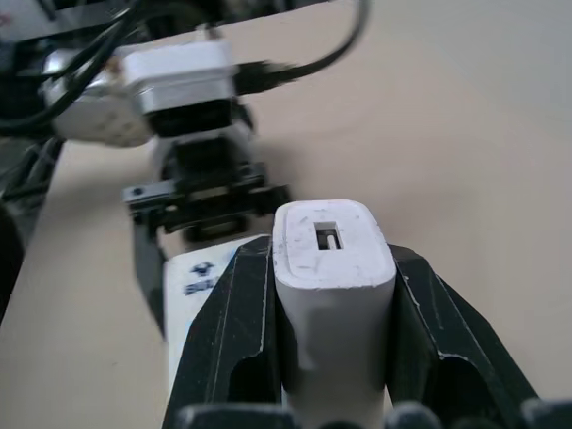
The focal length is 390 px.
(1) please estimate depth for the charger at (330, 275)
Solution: 0.067 m
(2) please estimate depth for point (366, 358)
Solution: 0.072 m
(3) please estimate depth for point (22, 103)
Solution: 0.256 m
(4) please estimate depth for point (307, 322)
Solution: 0.068 m
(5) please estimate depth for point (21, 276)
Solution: 0.261 m
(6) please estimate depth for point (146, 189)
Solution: 0.216 m
